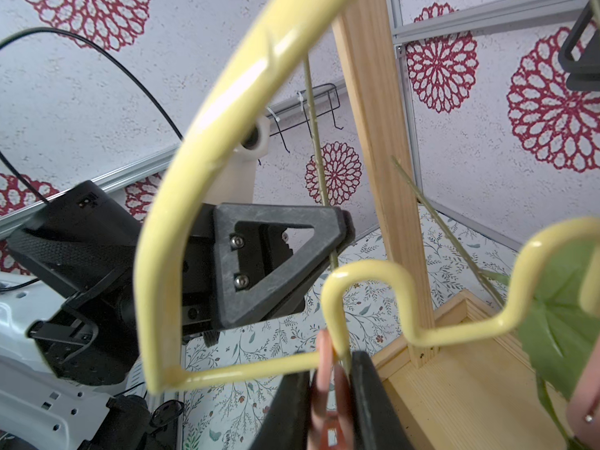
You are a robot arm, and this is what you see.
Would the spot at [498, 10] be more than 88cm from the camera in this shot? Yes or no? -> no
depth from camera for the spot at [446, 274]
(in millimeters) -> 557mm
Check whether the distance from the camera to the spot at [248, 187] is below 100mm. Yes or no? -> no
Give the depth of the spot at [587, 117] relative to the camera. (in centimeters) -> 36.0cm
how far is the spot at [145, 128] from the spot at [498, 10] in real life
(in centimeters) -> 65.3cm
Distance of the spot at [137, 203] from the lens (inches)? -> 24.6in
